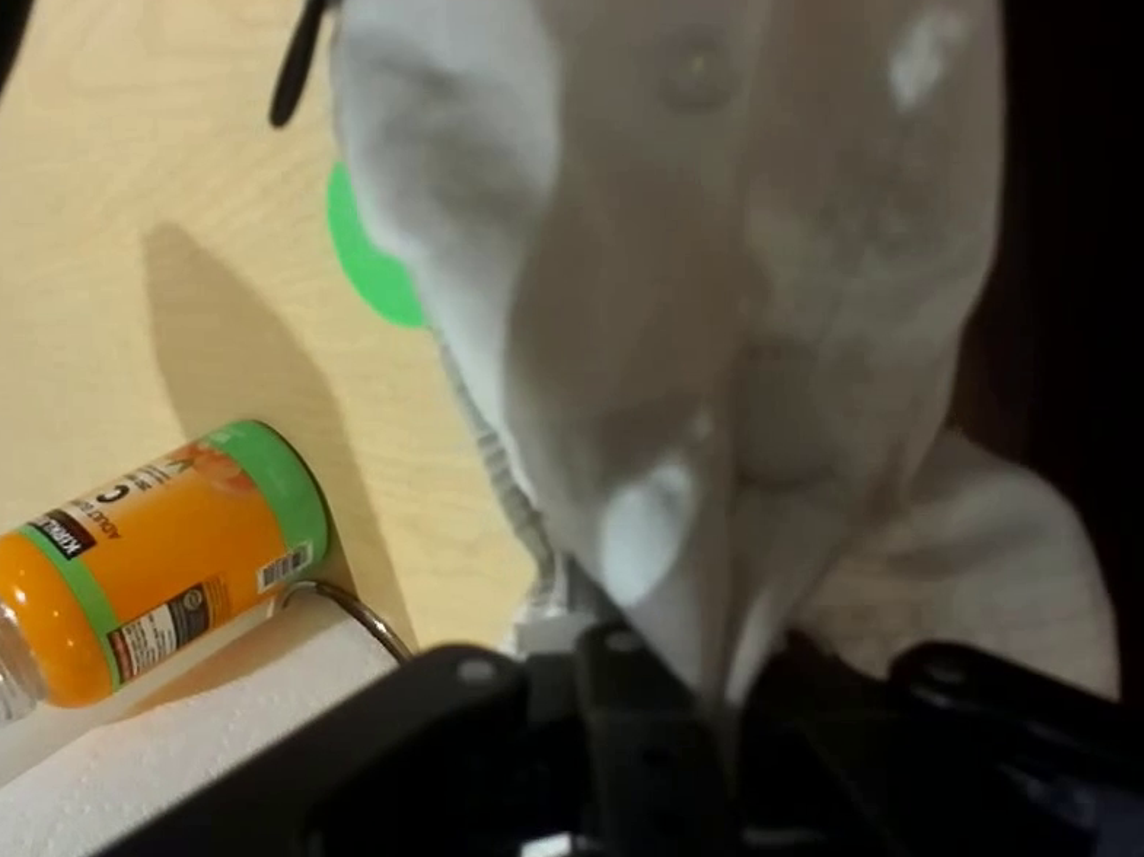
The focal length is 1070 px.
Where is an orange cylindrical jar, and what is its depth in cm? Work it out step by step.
Position in the image: (175, 545)
Edges: (87, 493), (176, 649)
Apparent size = sqrt((176 - 87)^2 + (649 - 493)^2) = 180 px
Physical size ≈ 8.3 cm
Depth = focal length * physical size / apparent size = 1070 * 8.3 / 180 = 49.3 cm
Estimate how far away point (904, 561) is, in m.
0.145
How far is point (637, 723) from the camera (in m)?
0.105
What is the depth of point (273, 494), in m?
0.528
